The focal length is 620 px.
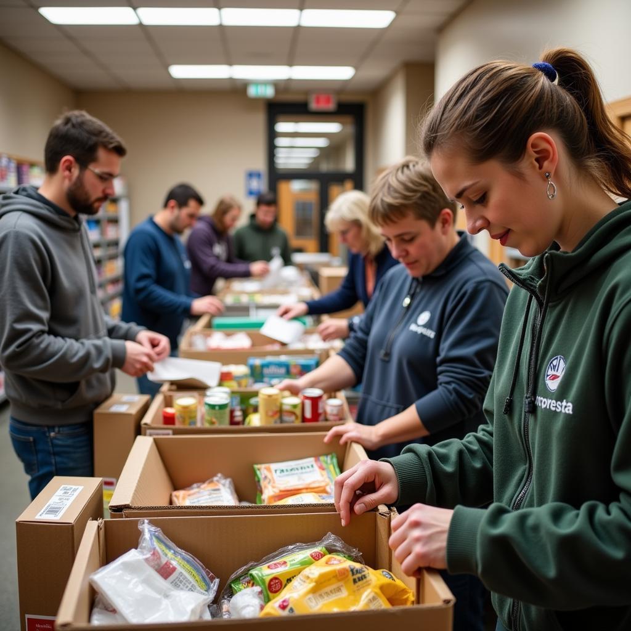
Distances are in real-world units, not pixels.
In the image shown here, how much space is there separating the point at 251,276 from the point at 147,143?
5.50 m

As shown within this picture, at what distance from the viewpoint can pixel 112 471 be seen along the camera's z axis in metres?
2.09

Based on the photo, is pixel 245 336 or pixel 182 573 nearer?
pixel 182 573

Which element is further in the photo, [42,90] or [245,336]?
[42,90]

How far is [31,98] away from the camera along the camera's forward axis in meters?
7.79

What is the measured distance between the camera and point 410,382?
1875 millimetres

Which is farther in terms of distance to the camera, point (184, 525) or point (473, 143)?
point (184, 525)

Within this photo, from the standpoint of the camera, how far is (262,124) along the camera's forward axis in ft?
32.8

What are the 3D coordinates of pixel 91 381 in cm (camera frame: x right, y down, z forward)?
(-78, 23, 214)

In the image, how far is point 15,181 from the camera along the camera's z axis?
6.08 metres

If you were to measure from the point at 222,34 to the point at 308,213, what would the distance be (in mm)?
6567

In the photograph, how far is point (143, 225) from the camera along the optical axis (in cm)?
373

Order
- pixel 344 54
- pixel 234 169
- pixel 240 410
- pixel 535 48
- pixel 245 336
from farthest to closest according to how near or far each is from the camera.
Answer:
1. pixel 234 169
2. pixel 344 54
3. pixel 535 48
4. pixel 245 336
5. pixel 240 410

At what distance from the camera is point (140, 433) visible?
212 cm

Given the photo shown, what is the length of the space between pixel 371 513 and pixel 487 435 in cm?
29

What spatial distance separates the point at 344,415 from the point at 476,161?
1199mm

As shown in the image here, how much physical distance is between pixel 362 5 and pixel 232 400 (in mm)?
4693

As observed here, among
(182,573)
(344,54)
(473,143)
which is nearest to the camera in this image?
(473,143)

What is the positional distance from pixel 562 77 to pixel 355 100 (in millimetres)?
9549

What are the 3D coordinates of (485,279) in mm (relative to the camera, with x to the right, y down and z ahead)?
(489, -104, 1773)

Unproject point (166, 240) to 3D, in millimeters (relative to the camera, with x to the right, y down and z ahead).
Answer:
(-930, -472, 3852)

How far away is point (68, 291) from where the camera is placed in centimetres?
204

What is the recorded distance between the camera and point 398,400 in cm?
191
